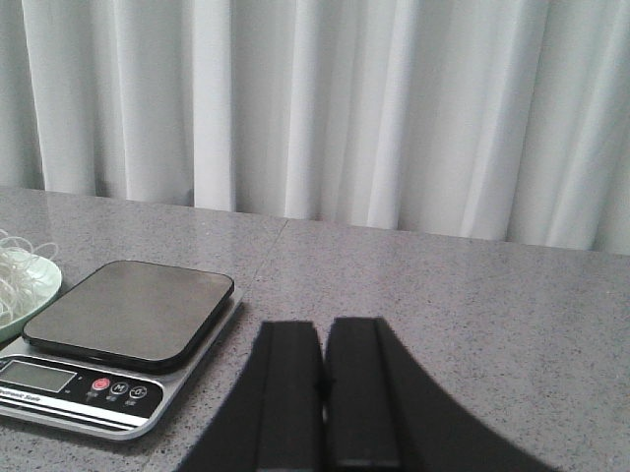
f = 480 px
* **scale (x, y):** 123,329
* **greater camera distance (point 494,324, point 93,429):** point 494,324
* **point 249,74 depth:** 70 centimetres
